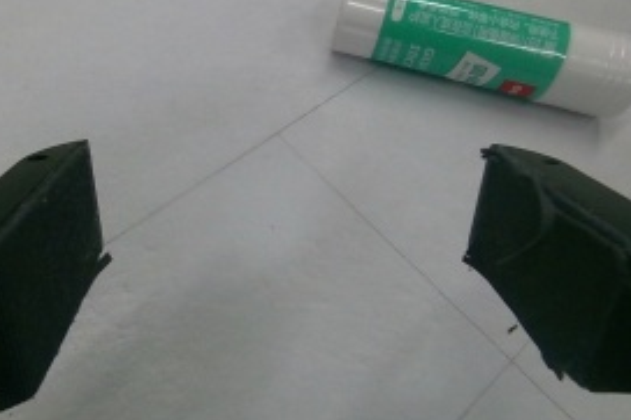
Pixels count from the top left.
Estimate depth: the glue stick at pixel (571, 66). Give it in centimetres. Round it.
Looking through the camera, the glue stick at pixel (571, 66) is about 15cm away.
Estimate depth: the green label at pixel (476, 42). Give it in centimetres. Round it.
Looking through the camera, the green label at pixel (476, 42) is about 16cm away.
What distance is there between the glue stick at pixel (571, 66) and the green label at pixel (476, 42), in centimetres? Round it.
The green label at pixel (476, 42) lies at a distance from the glue stick at pixel (571, 66) of about 3cm.
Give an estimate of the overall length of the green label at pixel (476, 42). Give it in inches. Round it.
Measured end to end, the green label at pixel (476, 42) is approximately 2in.
